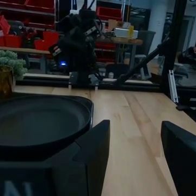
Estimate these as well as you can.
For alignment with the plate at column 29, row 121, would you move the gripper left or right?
left
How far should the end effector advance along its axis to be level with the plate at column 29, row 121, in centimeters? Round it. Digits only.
29
